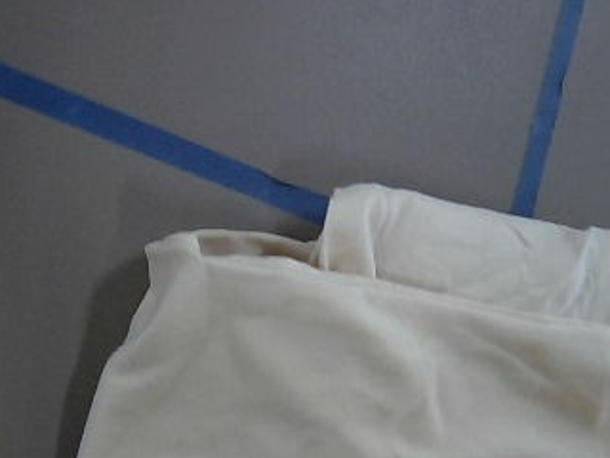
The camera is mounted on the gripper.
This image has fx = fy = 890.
Say the depth of pixel [121, 65]. Tell me briefly. -> Around 0.290 metres.
Find the depth of pixel [408, 443]. Tell me briefly. -> Depth: 0.294 metres.
Measure pixel [121, 65] to pixel [408, 443], straight line. Tell me briefly. -> It's about 0.156 metres.
How far from pixel [164, 334] is pixel [458, 401]? Tell me briefly. -> approx 0.104 metres
